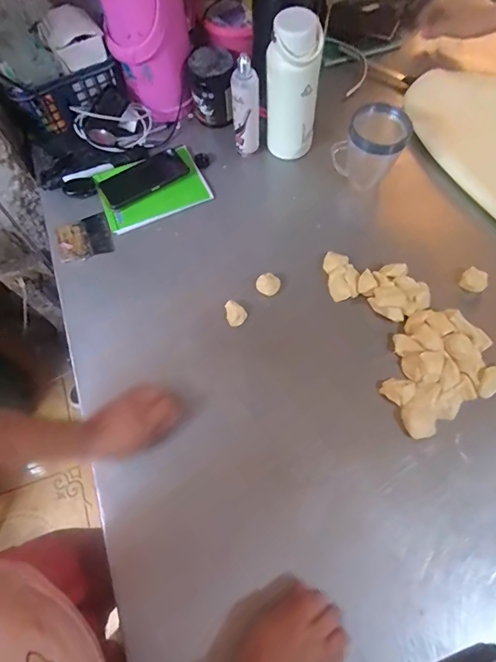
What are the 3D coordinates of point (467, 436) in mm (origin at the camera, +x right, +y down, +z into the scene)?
(331, 159, 587)

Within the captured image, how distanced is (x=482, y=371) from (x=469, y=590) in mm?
302

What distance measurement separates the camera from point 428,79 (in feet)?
2.838

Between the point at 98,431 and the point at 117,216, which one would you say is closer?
the point at 98,431

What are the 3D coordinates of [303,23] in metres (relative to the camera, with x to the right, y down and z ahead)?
(0.086, -0.474, 0.602)

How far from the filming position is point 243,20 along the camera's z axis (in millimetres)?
865

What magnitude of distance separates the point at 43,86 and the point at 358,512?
3.109 ft

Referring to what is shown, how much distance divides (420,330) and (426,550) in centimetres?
31.8

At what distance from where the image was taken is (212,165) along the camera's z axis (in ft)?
2.651

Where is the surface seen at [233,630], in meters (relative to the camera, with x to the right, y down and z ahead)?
(-0.019, 0.386, 0.504)

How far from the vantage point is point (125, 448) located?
568 mm

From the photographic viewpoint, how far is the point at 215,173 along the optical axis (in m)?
0.819

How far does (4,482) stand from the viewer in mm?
1373

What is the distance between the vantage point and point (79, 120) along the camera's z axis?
30.37 inches

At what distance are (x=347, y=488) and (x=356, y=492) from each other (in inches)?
0.56

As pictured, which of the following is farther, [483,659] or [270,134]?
[270,134]

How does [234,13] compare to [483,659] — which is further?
[234,13]

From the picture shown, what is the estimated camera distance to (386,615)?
1.685 feet

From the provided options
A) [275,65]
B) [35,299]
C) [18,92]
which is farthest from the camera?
[35,299]

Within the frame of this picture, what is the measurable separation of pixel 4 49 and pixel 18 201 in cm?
29.3

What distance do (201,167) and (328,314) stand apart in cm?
40.8

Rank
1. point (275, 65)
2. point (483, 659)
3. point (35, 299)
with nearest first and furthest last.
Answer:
point (483, 659), point (275, 65), point (35, 299)

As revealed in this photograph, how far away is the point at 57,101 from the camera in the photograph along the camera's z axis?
77.9cm
